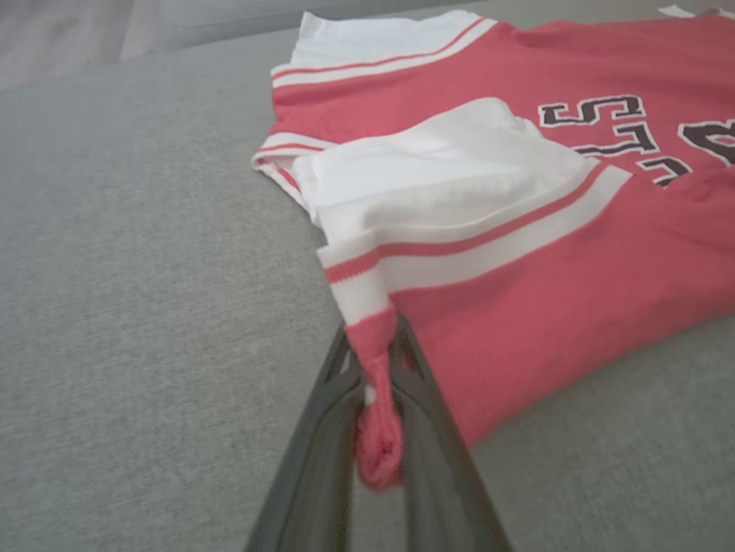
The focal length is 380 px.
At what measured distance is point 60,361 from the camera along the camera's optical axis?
0.137 metres

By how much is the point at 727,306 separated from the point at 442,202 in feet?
0.390

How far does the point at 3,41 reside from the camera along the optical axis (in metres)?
1.404

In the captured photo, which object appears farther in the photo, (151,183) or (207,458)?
(151,183)

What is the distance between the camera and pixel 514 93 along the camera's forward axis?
8.43 inches

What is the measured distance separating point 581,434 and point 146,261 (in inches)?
7.15

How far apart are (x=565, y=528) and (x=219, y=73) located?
31.7cm

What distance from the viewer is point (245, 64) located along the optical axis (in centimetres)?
27.4

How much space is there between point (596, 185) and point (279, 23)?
1.545ft

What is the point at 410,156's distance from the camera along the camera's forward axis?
167 mm

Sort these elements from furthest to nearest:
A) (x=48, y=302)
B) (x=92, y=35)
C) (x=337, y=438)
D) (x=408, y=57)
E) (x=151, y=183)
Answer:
(x=92, y=35) > (x=408, y=57) > (x=151, y=183) > (x=48, y=302) > (x=337, y=438)

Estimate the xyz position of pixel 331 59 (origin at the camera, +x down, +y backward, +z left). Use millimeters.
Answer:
(-138, -243, 23)

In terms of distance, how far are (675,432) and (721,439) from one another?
0.017m

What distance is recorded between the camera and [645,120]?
0.197 meters

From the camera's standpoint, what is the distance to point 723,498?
11.2 centimetres

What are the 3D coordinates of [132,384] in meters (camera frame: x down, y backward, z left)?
(0.039, -0.131, 0.084)

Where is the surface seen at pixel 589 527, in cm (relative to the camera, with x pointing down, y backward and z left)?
(7.8, -10.8, -6.9)

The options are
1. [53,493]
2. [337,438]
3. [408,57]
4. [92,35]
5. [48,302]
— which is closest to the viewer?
[337,438]

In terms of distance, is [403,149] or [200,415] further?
[403,149]

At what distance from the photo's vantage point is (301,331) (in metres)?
0.140

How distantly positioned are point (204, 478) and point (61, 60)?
168.6 cm

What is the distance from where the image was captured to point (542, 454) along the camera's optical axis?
0.118m

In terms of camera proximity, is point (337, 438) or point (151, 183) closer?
point (337, 438)
